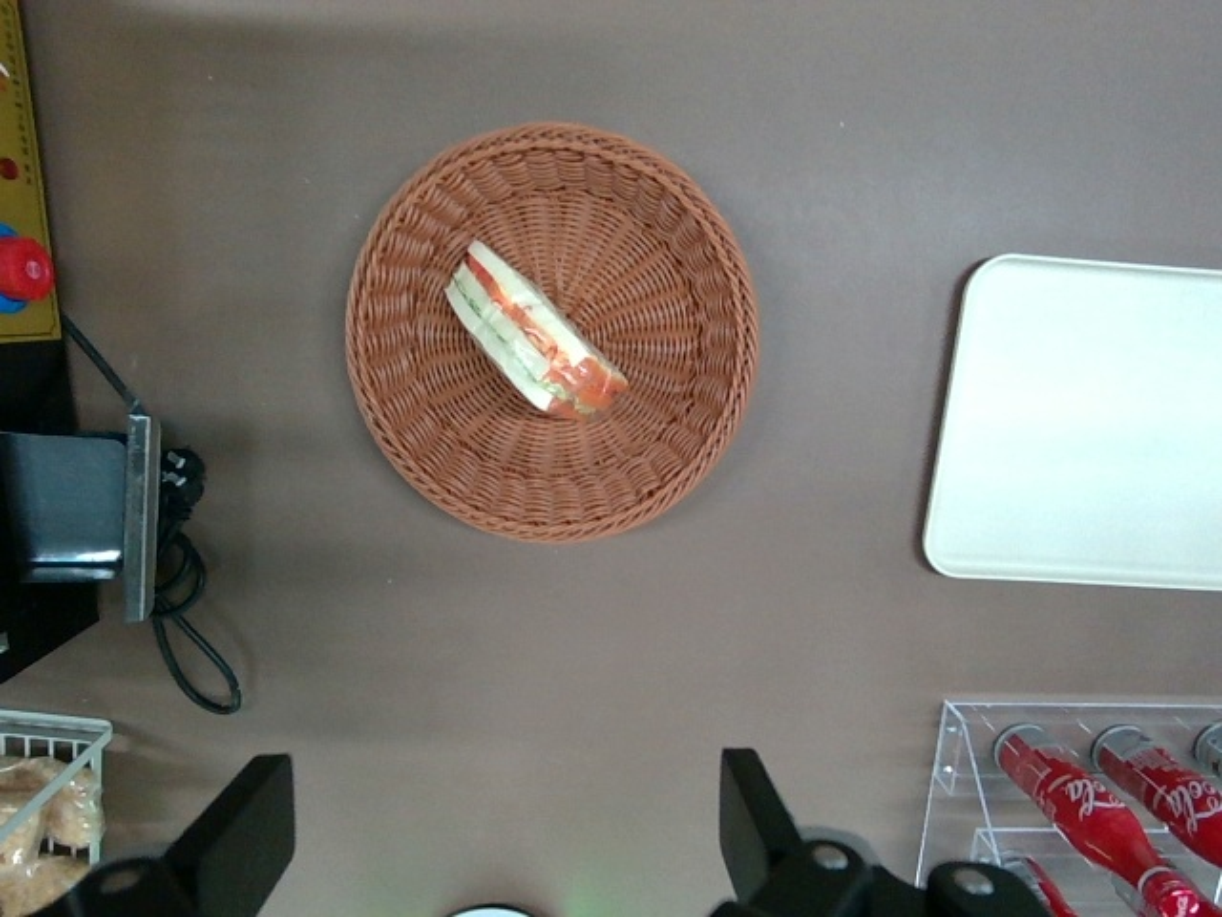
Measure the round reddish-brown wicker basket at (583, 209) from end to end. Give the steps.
Real size ≈ 29.4 cm
Opposite edges: (551, 125), (551, 541)
Size in pixels = 541 - 125 = 416 px
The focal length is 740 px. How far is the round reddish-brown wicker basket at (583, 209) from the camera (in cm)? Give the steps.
Distance = focal length * real size / size in pixels = 740 * 29.4 / 416 = 52.3 cm
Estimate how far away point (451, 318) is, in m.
0.56
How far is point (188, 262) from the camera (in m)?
0.56
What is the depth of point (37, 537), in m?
0.52
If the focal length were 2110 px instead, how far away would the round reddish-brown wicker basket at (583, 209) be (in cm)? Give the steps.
Distance = focal length * real size / size in pixels = 2110 * 29.4 / 416 = 149.1 cm
